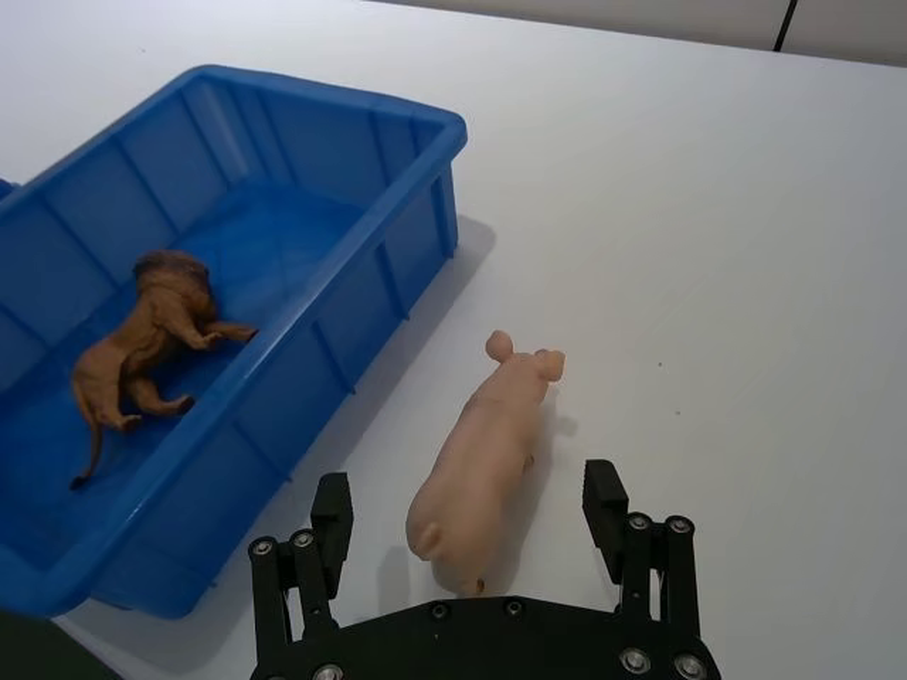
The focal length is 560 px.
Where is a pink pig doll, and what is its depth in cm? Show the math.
Position in the image: (479, 456)
Opposite edges: (442, 446), (525, 479)
Span in the image = √((525 - 442)² + (479 - 446)²) = 89 px
Actual span ≈ 3.1 cm
Depth = focal length × actual span / span in the image = 560 × 3.1 / 89 = 19.5 cm
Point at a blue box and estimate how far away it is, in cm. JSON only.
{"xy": [353, 305], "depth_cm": 23.1}
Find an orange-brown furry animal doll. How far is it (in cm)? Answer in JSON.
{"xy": [143, 344], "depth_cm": 24.8}
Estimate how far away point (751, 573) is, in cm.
19.5
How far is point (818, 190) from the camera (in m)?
0.30
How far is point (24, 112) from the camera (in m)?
0.45
